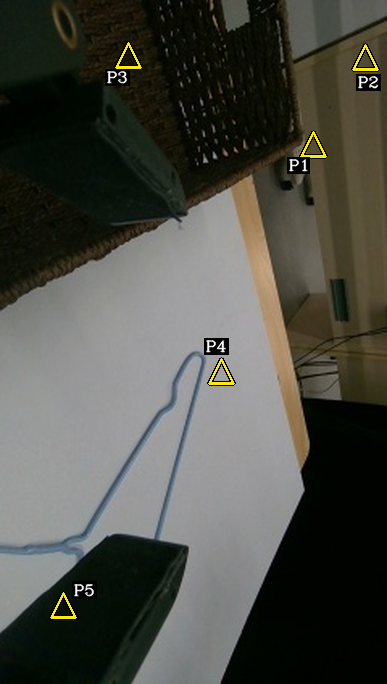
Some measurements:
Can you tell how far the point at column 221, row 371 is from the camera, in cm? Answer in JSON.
{"answer_cm": 43.7}
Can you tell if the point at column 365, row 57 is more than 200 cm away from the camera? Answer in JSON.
{"answer": false}
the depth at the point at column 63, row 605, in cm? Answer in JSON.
{"answer_cm": 7.1}
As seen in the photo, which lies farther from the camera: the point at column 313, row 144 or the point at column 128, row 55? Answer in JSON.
{"answer": "point at column 313, row 144"}
